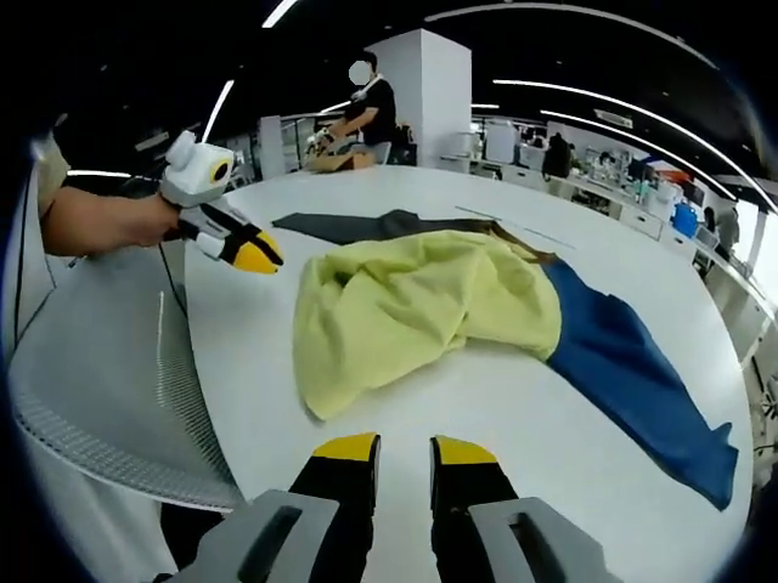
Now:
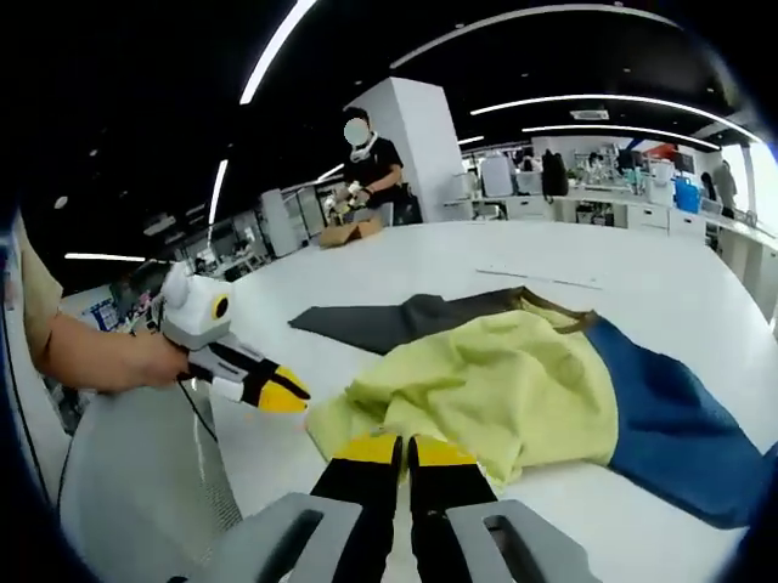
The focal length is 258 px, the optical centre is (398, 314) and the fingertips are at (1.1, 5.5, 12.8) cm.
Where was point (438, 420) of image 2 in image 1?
[394, 292]
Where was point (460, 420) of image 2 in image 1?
[413, 287]
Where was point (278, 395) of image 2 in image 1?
[254, 257]
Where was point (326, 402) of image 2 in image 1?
[297, 272]
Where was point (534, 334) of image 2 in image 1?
[493, 248]
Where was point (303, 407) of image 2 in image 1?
[274, 271]
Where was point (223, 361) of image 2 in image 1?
[210, 220]
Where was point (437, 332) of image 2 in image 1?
[407, 235]
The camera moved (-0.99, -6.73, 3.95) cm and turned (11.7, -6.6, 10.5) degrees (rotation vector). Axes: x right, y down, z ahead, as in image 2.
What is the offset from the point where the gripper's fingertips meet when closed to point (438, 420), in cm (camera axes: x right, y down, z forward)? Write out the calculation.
In image 1: (394, 292)
Lens distortion: too large to triangulate
Estimated depth ≈ 19.6 cm
Right of the camera ≈ 3.2 cm
Down from the camera ≈ 8.6 cm
From the fingertips = (right, down, depth) − fingertips = (3.2, 8.6, 19.6) − (1.1, 5.5, 12.8) = (2.1, 3.1, 6.8) cm
Is that point where the fingertips would close? no
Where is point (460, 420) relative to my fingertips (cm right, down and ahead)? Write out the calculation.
In image 1: (413, 287)
Lens distortion: too large to triangulate
Estimated depth ≈ 18.0 cm
Right of the camera ≈ 4.6 cm
Down from the camera ≈ 8.1 cm
From the fingertips = (right, down, depth) − fingertips = (4.6, 8.1, 18.0) − (1.1, 5.5, 12.8) = (3.5, 2.6, 5.2) cm
Is that point where the fingertips would close? no
